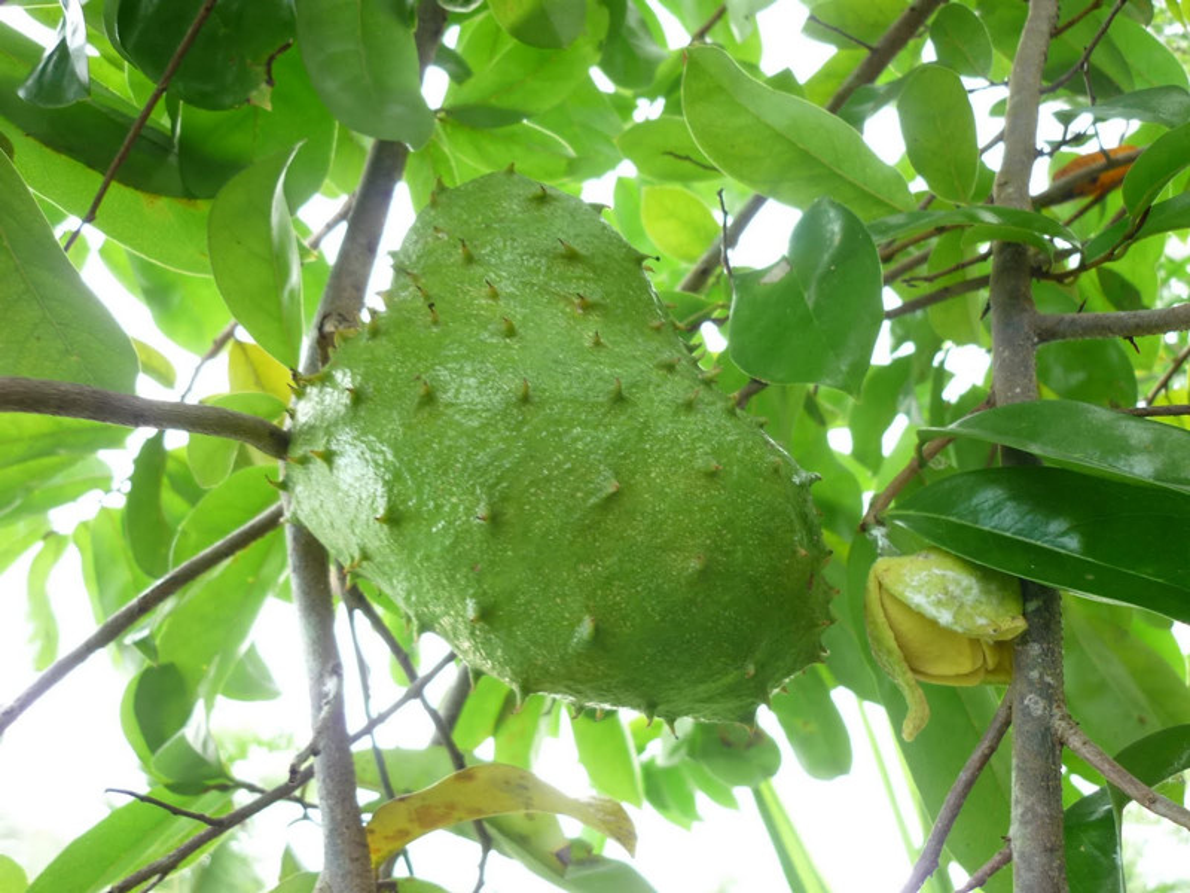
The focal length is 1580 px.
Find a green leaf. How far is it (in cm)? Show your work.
Pixel: (783, 142)
Edges: (684, 82), (902, 210)
Size in the image = sqrt((902 - 684)^2 + (210 - 82)^2) = 253 px
True size: about 9.8 cm
Depth = focal length * true size / size in the image = 1580 * 9.8 / 253 = 61.2 cm
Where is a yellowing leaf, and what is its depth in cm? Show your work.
Pixel: (487, 802)
Edges: (374, 814), (615, 802)
Size in the image = sqrt((615 - 374)^2 + (814 - 802)^2) = 241 px
True size: about 8.8 cm
Depth = focal length * true size / size in the image = 1580 * 8.8 / 241 = 57.7 cm
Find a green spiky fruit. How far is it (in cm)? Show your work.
Pixel: (560, 472)
Edges: (390, 293), (765, 695)
Size in the image = sqrt((765 - 390)^2 + (695 - 293)^2) = 550 px
True size: about 18.5 cm
Depth = focal length * true size / size in the image = 1580 * 18.5 / 550 = 53.1 cm
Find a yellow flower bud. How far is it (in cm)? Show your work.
Pixel: (940, 625)
Edges: (867, 631), (1024, 618)
Size in the image = sqrt((1024 - 867)^2 + (631 - 618)^2) = 158 px
True size: about 5.2 cm
Depth = focal length * true size / size in the image = 1580 * 5.2 / 158 = 52.0 cm
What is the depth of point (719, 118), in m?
0.614
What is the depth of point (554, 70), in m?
0.741
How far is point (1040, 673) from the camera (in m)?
0.486
